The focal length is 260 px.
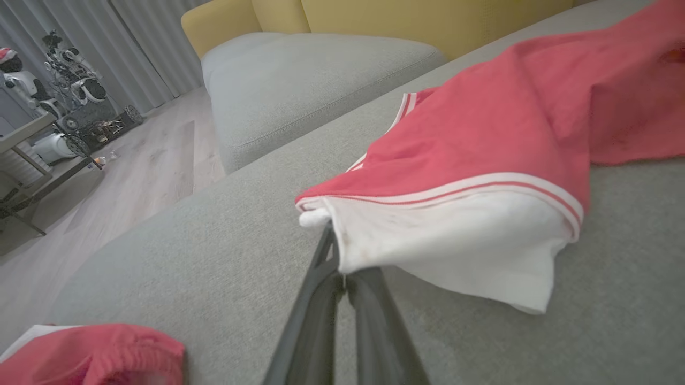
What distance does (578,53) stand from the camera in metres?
0.189

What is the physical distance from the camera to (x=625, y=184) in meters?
0.153

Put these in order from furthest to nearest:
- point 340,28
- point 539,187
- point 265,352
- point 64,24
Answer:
1. point 64,24
2. point 340,28
3. point 265,352
4. point 539,187

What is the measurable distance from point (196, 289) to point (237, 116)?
48.1 centimetres

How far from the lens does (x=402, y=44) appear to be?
0.655 metres

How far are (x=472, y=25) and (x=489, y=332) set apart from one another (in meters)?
0.666

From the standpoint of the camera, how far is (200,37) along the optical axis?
7.207ft

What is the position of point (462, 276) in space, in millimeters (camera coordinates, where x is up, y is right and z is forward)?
(-32, 54, 117)

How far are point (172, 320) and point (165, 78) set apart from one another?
3.618 meters

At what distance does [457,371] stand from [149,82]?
12.386ft

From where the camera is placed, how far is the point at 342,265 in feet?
0.258

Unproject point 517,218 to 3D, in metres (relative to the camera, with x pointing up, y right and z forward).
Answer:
(-0.006, 0.073, 0.108)

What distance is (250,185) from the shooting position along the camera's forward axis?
0.959 ft

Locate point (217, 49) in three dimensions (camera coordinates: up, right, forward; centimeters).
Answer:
(117.9, -94.7, 195.6)

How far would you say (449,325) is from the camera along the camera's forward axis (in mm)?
130

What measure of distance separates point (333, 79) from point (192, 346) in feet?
1.785

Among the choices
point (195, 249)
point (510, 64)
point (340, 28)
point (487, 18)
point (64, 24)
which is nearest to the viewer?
point (510, 64)

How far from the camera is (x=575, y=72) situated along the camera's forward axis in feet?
0.567

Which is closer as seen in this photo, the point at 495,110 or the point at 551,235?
the point at 551,235

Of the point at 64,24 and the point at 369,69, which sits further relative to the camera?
the point at 64,24

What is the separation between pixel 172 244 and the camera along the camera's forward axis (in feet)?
0.843

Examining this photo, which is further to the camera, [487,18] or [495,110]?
[487,18]

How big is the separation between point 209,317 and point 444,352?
149 millimetres
